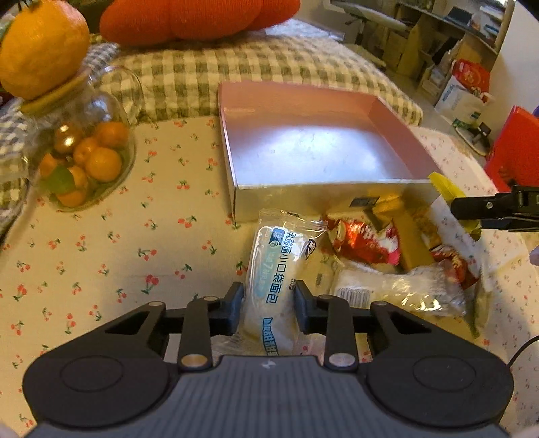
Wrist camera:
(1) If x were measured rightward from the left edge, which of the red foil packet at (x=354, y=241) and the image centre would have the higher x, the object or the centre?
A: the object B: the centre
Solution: A
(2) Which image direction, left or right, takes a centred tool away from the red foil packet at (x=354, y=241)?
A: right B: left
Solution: B
